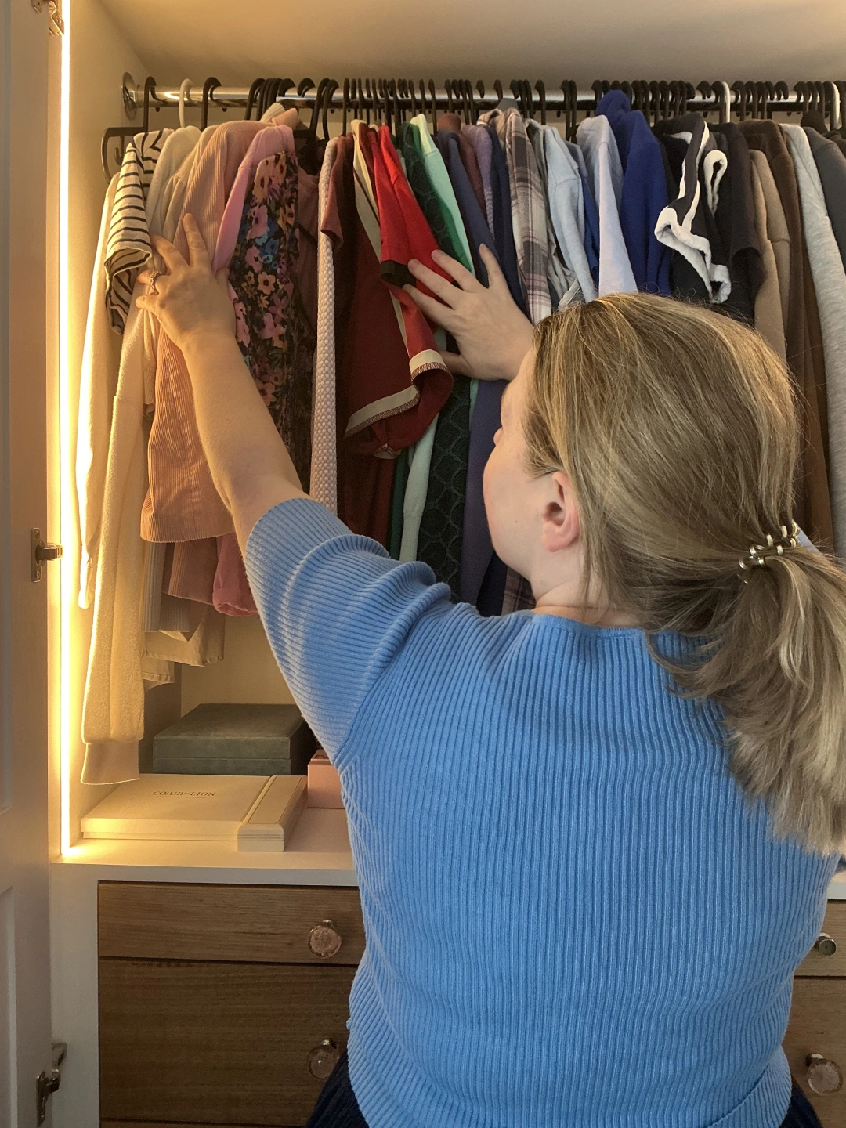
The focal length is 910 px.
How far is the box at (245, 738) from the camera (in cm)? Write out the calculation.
Edge pixels: (153, 743), (319, 746)
Actual span ≈ 27.9 cm
Apparent span = √((319 - 153)² + (746 - 743)²) = 166 px
Depth = focal length · actual span / apparent span = 910 · 27.9 / 166 = 152.9 cm
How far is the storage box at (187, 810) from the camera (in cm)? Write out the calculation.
Edge pixels: (81, 832), (268, 777)
Actual span ≈ 28.0 cm
Apparent span = √((268 - 81)² + (832 - 777)²) = 195 px
Depth = focal length · actual span / apparent span = 910 · 28.0 / 195 = 130.7 cm
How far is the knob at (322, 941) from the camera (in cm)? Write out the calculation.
Edge pixels: (325, 919), (325, 959)
Actual span ≈ 4.9 cm
Apparent span = 959 - 919 = 40 px
Depth = focal length · actual span / apparent span = 910 · 4.9 / 40 = 111.5 cm
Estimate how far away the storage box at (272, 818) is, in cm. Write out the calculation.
Edge pixels: (292, 775), (255, 851)
Actual span ≈ 11.8 cm
Apparent span = √((292 - 255)² + (851 - 775)²) = 85 px
Depth = focal length · actual span / apparent span = 910 · 11.8 / 85 = 126.3 cm
